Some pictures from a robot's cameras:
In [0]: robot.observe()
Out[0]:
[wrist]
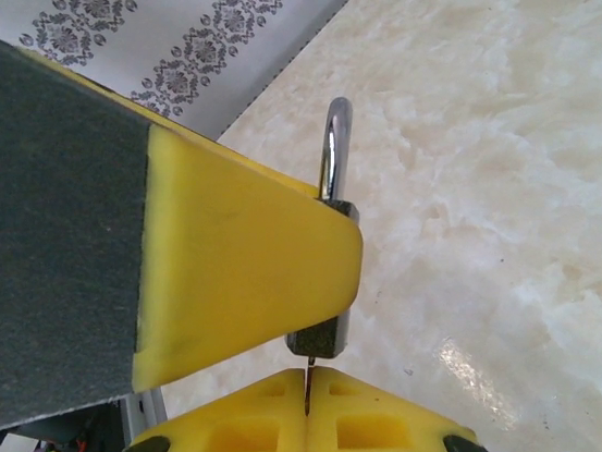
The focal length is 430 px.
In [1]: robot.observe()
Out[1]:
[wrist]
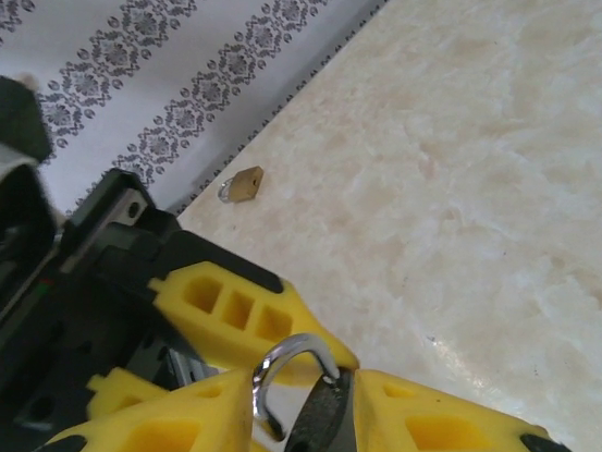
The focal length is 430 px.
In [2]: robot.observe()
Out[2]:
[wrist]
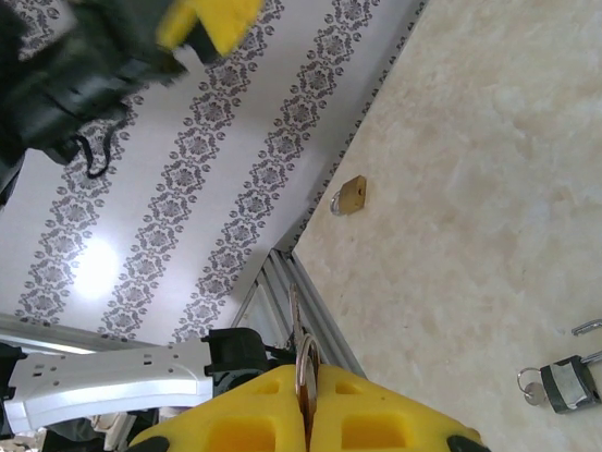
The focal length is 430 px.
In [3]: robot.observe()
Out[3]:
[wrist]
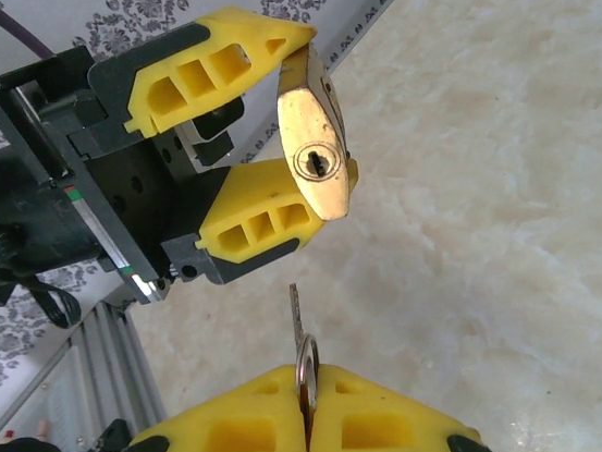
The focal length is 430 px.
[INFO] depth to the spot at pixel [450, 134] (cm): 40.4
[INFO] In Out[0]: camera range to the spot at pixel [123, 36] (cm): 55.9
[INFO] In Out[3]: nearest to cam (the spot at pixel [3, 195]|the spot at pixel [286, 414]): spot at pixel [286, 414]
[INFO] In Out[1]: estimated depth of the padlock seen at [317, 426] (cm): 12.1
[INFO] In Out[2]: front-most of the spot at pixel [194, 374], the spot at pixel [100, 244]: spot at pixel [194, 374]
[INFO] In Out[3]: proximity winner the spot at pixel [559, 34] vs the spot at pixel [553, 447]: spot at pixel [553, 447]
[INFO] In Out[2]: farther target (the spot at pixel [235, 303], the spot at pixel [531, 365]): spot at pixel [235, 303]
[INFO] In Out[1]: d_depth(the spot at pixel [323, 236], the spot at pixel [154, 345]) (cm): 28.2
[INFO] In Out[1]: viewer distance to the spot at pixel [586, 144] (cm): 32.9
